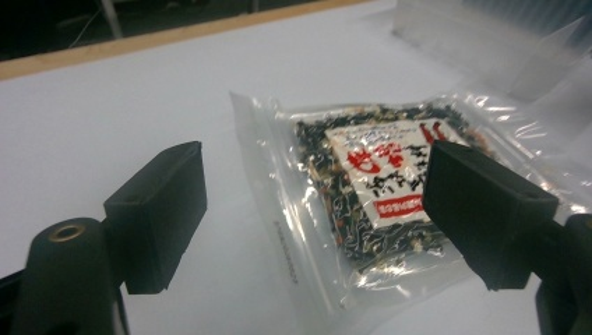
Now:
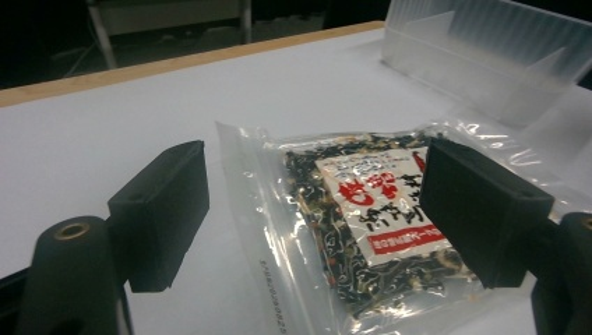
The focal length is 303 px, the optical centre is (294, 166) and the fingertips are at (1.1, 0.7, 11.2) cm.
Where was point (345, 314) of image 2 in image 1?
[351, 269]
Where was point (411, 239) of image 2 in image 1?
[414, 205]
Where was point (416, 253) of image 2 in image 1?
[418, 217]
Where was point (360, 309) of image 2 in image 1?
[365, 265]
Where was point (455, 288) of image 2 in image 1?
[453, 249]
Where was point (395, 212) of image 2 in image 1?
[401, 180]
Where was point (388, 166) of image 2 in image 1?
[395, 137]
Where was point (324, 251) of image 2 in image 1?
[333, 215]
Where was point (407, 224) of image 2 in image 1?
[411, 191]
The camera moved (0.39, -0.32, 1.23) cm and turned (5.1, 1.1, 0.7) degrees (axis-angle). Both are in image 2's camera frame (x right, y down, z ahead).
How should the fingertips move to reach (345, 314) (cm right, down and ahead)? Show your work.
In image 1: (351, 269)
Lens distortion: small
Corrected for the turn = (351, 269) rotated by (-5.1, -1.1, -0.7) degrees = (348, 299)
Disparity in y = 299 - 314 = -15 px
Pixels from centre = 299 - 166 = 133 px
Depth = (focal length · move down - pixels from centre · move ahead) / disparity = (303 · (-0.32) - 133 · 1.23) / (-15) = (-96.96 - 163.59) / (-15) = -260.55 / (-15) = 17.4 cm
Right of the camera = (x - centre x) · depth / focal length = (345 - 294) · 17.4 / 303 = 2.9 cm
Down from the camera = (y - centre y) · depth / focal length = (314 - 166) · 17.4 / 303 = 8.5 cm
Offset = (right, down, depth) - fingertips = (2.9, 8.5, 17.4) - (1.1, 0.7, 11.2) = (1.8, 7.8, 6.2) cm
Between the fingers? no
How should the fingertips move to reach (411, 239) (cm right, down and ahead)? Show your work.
In image 1: (414, 205)
Lens distortion: small
Corrected for the turn = (414, 205) rotated by (-5.1, -1.1, -0.7) degrees = (410, 231)
Disparity in y = 231 - 239 = -8 px, too small to triangulate
Estimated depth ≈ 19.7 cm
Right of the camera = (x - centre x) · depth / focal length = (411 - 294) · 19.7 / 303 = 7.6 cm
Down from the camera = (y - centre y) · depth / focal length = (239 - 166) · 19.7 / 303 = 4.7 cm
Offset = (right, down, depth) - fingertips = (7.6, 4.7, 19.7) - (1.1, 0.7, 11.2) = (6.5, 4.0, 8.5) cm
Between the fingers? no
